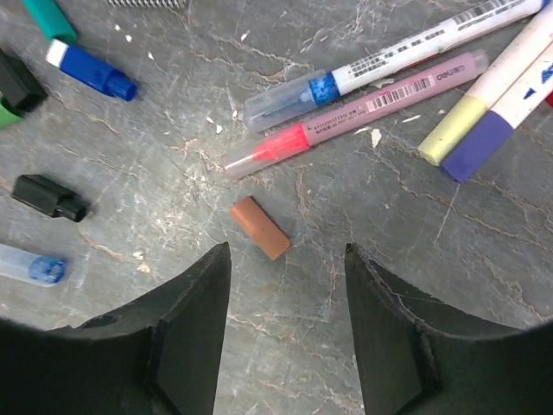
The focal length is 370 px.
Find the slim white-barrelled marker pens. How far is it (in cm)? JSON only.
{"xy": [401, 54], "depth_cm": 15.2}
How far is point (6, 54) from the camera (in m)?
0.18
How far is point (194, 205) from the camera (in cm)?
18.0
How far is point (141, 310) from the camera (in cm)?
8.2
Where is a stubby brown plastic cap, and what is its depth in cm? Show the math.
Position in the image: (260, 226)
Endpoints: (238, 202), (282, 253)
Size in the image = √((282 - 238)² + (253 - 202)²) = 67 px
Physical size ≈ 3.1 cm
Distance from the camera = focal length × physical size / size in the image = 370 × 3.1 / 67 = 17.1 cm
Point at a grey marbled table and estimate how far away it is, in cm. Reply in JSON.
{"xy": [490, 260], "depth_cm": 16.8}
